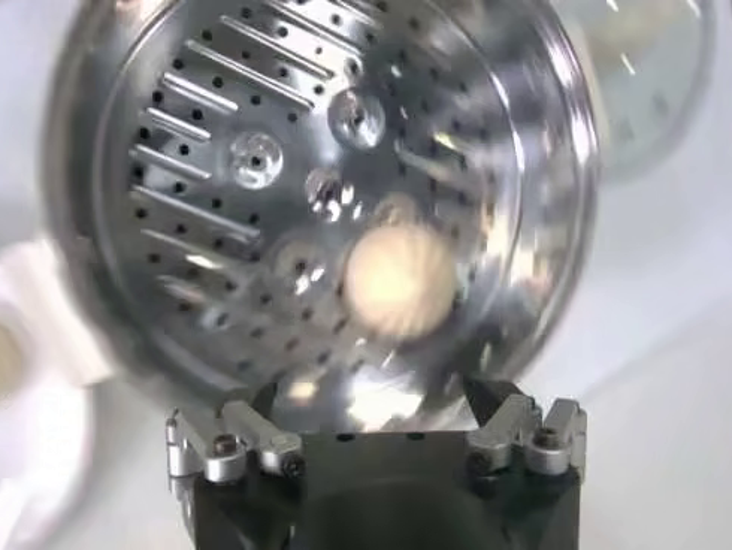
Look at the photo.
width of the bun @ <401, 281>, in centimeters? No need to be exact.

Approx. 7 cm.

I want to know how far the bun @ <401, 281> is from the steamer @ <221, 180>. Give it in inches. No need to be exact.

Approx. 5 in.

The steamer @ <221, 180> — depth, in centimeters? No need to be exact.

Approx. 31 cm.

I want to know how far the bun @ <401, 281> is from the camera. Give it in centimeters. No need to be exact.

Approx. 29 cm.

